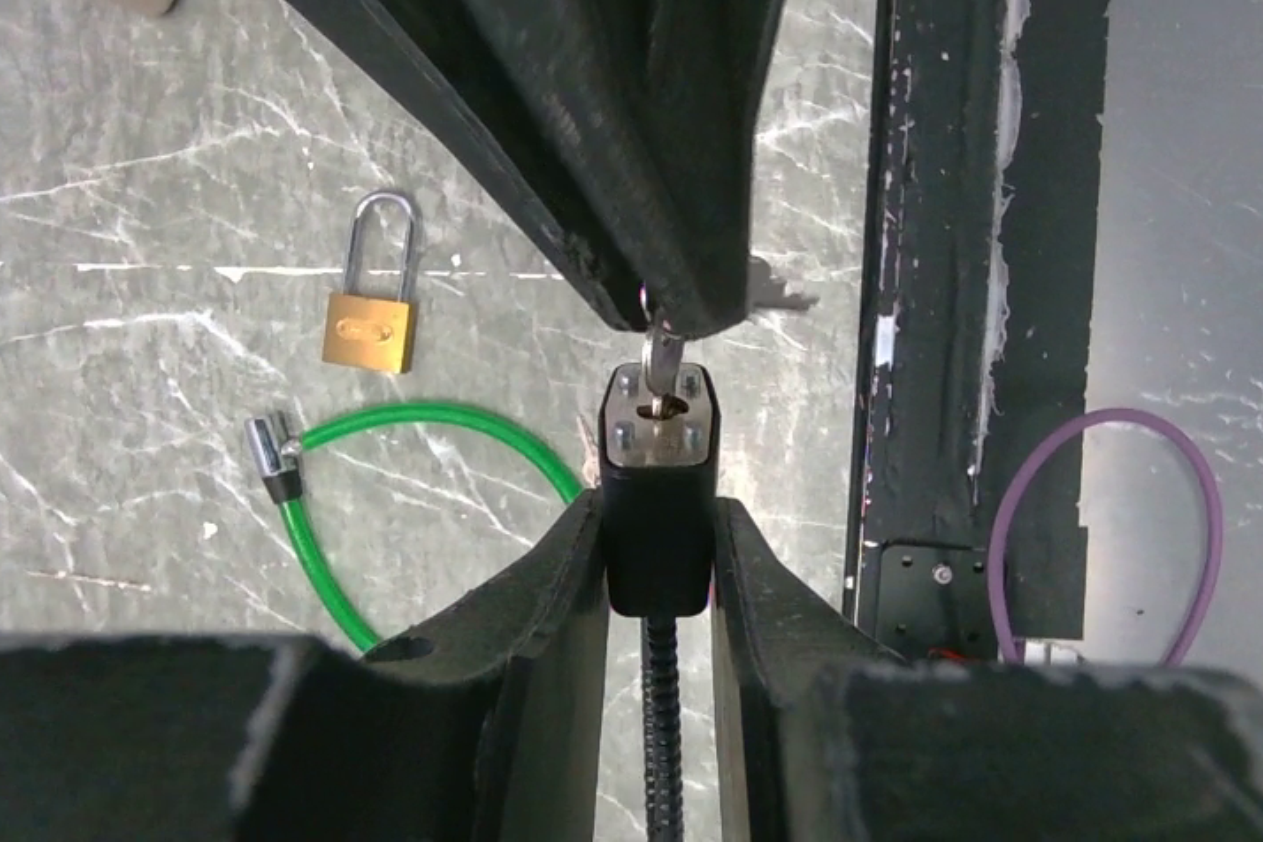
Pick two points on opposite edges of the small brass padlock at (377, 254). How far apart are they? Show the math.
True size ≈ 11.7 cm
Edge pixels: (364, 369), (385, 191)
Apparent size = √((385 - 364)² + (369 - 191)²) = 179 px
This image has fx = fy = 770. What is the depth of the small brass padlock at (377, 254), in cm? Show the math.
Depth = focal length × true size / apparent size = 770 × 11.7 / 179 = 50.3 cm
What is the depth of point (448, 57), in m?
0.086
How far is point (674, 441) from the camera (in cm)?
12.0
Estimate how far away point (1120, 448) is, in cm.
42.6
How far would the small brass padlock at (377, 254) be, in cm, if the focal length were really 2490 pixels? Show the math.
Depth = focal length × true size / apparent size = 2490 × 11.7 / 179 = 162.8 cm
